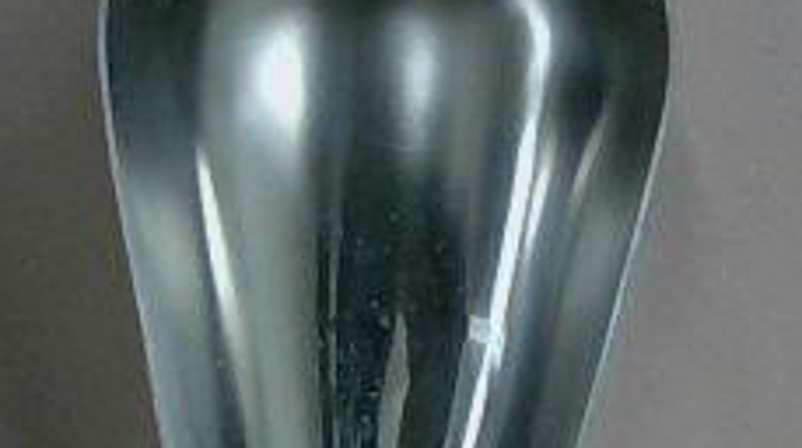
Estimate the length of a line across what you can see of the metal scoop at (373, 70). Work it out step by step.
Physical size ≈ 9.5 cm
Endpoints: (103, 70), (663, 70)
Size in pixels = 663 - 103 = 560 px
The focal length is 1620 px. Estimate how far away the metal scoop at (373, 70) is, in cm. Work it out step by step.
Depth = focal length × physical size / size in pixels = 1620 × 9.5 / 560 = 27.5 cm
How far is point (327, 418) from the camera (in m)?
0.294
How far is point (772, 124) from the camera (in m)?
0.321
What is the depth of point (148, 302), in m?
0.281
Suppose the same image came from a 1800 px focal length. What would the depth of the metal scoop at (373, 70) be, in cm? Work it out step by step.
Depth = focal length × physical size / size in pixels = 1800 × 9.5 / 560 = 30.5 cm
